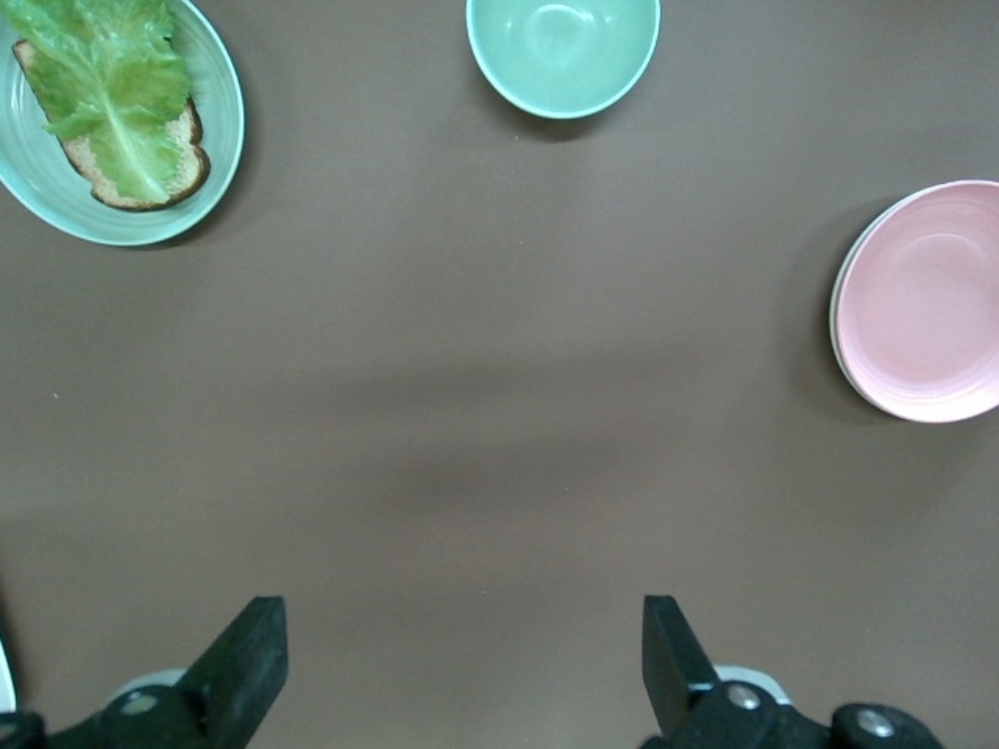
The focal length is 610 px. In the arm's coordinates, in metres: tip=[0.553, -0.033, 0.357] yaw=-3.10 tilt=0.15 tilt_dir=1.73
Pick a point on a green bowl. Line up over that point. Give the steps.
Green bowl: at (567, 58)
Where the gripper would land: (484, 354)
Offset right in the picture ~ 0.071 m
Offset up in the picture ~ 0.229 m
Picture right, in the arm's axes = (cos(yaw), sin(yaw)) = (cos(-3.10), sin(-3.10)) = (-0.999, -0.042)
Picture up, in the arm's axes = (-sin(yaw), cos(yaw)) = (0.042, -0.999)
Move = offset right * picture right + offset up * picture up = 0.071 * (-0.999, -0.042) + 0.229 * (0.042, -0.999) = (-0.061, -0.232) m
Goal = tip + move = (0.553, -0.033) + (-0.061, -0.232) = (0.492, -0.265) m
Distance to move = sqrt((-0.061)**2 + (-0.232)**2) = 0.240 m
Lined up already (within 0.02 m)? 0.240 >= 0.02, so no
